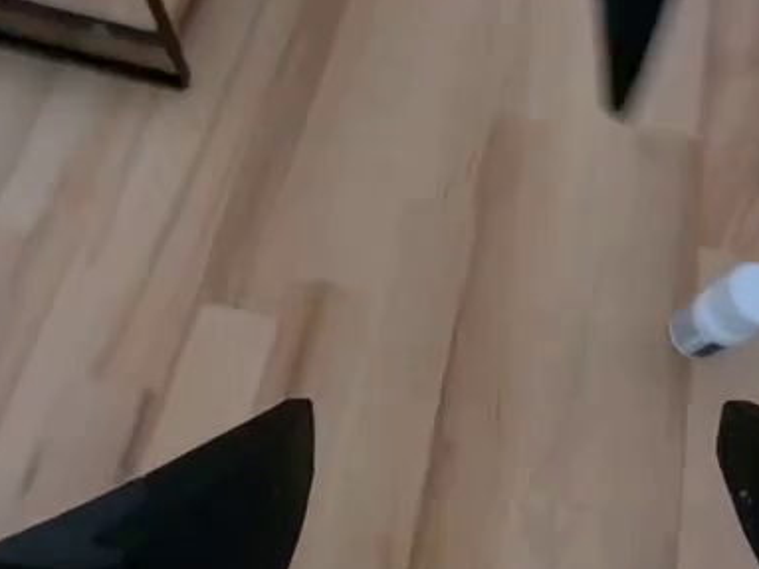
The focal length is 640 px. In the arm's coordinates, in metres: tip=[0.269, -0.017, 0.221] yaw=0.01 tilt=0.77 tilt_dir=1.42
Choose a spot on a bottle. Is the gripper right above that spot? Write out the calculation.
Bottle: at (734, 308)
Going straight down, the gripper lands at: (422, 544)
Offset right in the picture: about 0.146 m
Offset up in the picture: about 0.107 m
Picture right, in the arm's axes = (cos(yaw), sin(yaw)) = (cos(0.01), sin(0.01)) = (1.000, 0.010)
Picture up, in the arm's axes = (-sin(yaw), cos(yaw)) = (-0.010, 1.000)
Move = offset right * picture right + offset up * picture up = 0.146 * (1.000, 0.010) + 0.107 * (-0.010, 1.000) = (0.145, 0.108) m
Goal = tip + move = (0.269, -0.017) + (0.145, 0.108) = (0.414, 0.091) m
Length of the move = sqrt(0.145^2 + 0.108^2) = 0.181 m
Lined up (within 0.02 m)? 0.181 >= 0.02, so no
